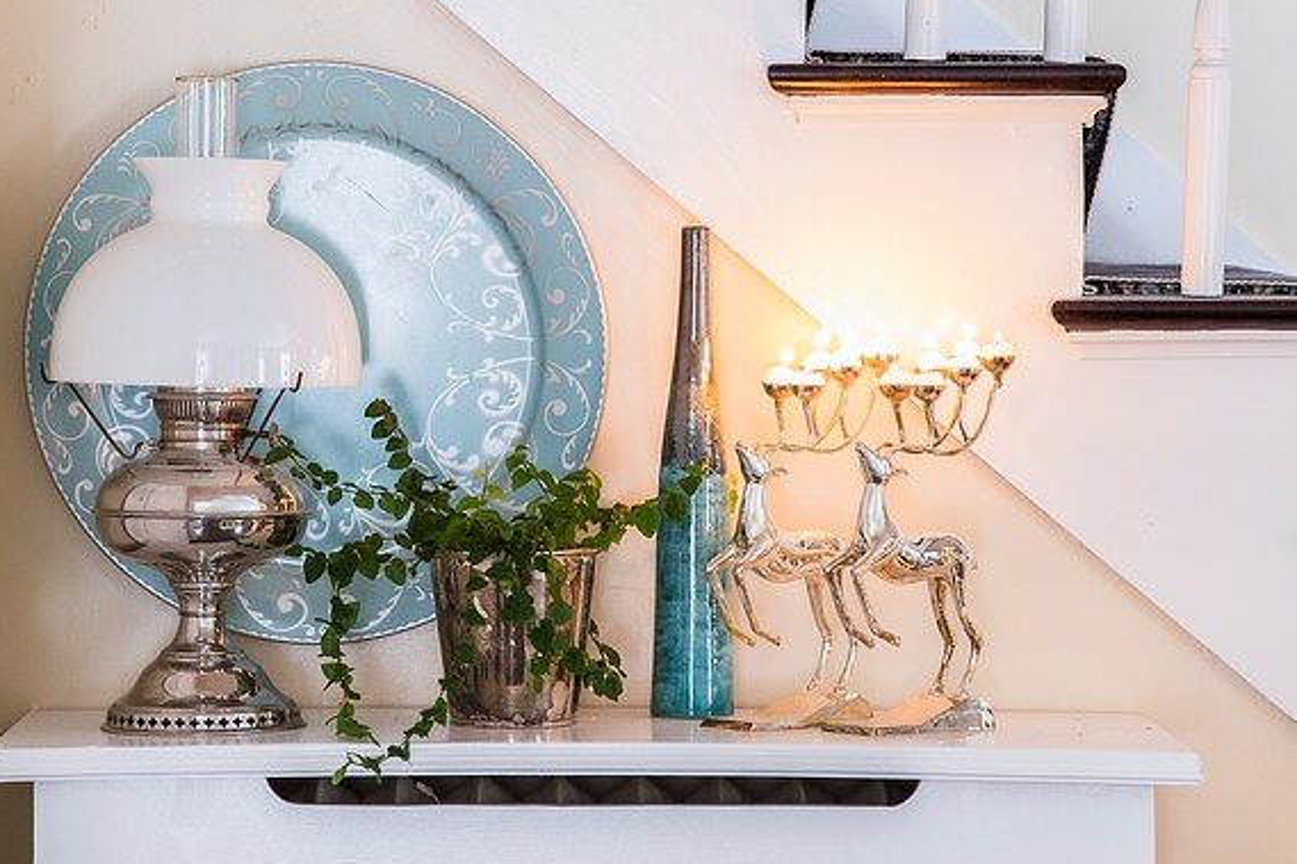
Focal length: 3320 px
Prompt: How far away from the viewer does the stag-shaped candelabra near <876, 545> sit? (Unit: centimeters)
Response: Approximately 260.6 cm

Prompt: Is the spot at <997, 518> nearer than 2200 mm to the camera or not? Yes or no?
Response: No

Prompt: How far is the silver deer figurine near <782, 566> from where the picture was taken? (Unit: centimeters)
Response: Approximately 260.3 cm

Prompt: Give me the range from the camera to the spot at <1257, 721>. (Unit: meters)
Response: Approximately 2.752 m

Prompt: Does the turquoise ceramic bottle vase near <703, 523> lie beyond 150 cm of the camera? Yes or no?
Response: Yes

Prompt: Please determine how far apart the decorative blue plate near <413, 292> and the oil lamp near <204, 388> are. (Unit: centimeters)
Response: Approximately 24.7 cm

